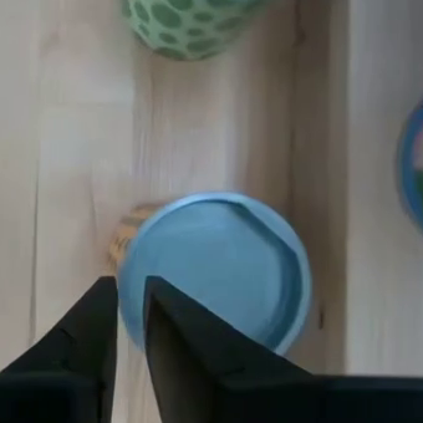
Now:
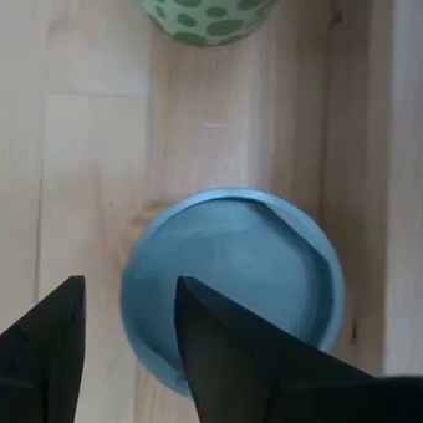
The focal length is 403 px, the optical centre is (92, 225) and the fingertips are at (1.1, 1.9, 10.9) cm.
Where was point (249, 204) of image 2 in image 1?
[229, 206]
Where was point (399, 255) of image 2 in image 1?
[358, 248]
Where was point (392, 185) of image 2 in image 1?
[351, 186]
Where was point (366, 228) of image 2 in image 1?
[329, 224]
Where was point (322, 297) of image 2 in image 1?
[293, 288]
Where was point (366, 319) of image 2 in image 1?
[331, 307]
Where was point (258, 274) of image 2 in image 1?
[241, 267]
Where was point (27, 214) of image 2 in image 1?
[24, 218]
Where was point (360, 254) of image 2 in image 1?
[324, 247]
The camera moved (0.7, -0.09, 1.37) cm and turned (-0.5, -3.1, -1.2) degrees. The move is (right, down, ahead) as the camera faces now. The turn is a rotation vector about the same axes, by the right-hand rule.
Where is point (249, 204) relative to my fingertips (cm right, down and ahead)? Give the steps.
In image 1: (229, 206)
Lens distortion: small
Corrected for the turn = (229, 206) rotated by (0.5, 3.1, 1.2) degrees = (254, 205)
Parallax in x = 254 - 249 = 5 px, too small to triangulate
Depth by eye ~ 11.7 cm
Right of the camera = (x - centre x) * depth / focal length = (249 - 92) * 11.7 / 403 = 4.6 cm
Down from the camera = (y - centre y) * depth / focal length = (204 - 225) * 11.7 / 403 = -0.6 cm
From the fingertips = (right, down, depth) - fingertips = (4.6, -0.6, 11.7) - (1.1, 1.9, 10.9) = (3.5, -2.5, 0.8) cm
Is that point where the fingertips would close? no
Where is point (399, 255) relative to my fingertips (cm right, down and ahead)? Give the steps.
In image 1: (358, 248)
Lens distortion: small
Corrected for the turn = (358, 248) rotated by (0.5, 3.1, 1.2) degrees = (390, 251)
Parallax in x = 390 - 399 = -9 px, too small to triangulate
Depth by eye ~ 12.6 cm
Right of the camera = (x - centre x) * depth / focal length = (399 - 92) * 12.6 / 403 = 9.6 cm
Down from the camera = (y - centre y) * depth / focal length = (255 - 225) * 12.6 / 403 = 0.9 cm
From the fingertips = (right, down, depth) - fingertips = (9.6, 0.9, 12.6) - (1.1, 1.9, 10.9) = (8.5, -1.0, 1.7) cm
Is that point where the fingertips would close? no
